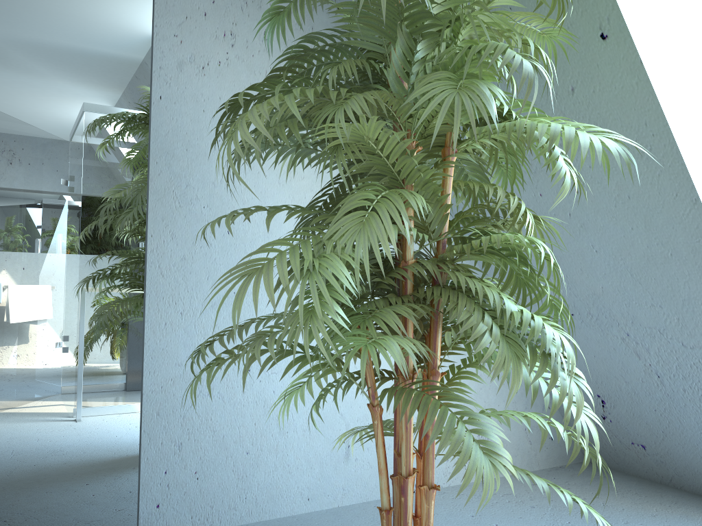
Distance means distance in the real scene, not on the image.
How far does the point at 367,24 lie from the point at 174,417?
1.50 m

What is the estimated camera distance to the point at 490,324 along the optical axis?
1.14 m

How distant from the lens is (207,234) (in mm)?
2212

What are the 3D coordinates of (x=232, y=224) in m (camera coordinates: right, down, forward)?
(-0.44, -0.14, 2.26)

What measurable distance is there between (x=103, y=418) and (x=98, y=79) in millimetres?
1144

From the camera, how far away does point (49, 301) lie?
197 cm

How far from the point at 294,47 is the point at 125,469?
4.87 ft

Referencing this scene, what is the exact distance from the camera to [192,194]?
2.19 m

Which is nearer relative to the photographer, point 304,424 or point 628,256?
point 628,256

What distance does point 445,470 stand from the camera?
8.89 ft

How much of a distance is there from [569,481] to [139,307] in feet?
6.81

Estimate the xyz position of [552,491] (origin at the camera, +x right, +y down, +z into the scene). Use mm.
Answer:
(885, 1005, 2673)

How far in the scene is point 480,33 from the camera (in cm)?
124

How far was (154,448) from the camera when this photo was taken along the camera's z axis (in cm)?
210

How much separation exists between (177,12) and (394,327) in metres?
1.64

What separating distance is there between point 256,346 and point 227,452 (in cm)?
123

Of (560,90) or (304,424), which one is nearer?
(560,90)

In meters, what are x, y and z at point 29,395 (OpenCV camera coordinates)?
(-1.02, 0.42, 1.93)

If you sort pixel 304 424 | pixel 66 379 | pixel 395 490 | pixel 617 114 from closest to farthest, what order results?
pixel 395 490 → pixel 617 114 → pixel 66 379 → pixel 304 424

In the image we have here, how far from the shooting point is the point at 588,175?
207 cm

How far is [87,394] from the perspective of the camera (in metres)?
2.01

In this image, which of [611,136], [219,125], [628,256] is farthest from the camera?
[628,256]

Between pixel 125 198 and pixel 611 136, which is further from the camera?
pixel 125 198
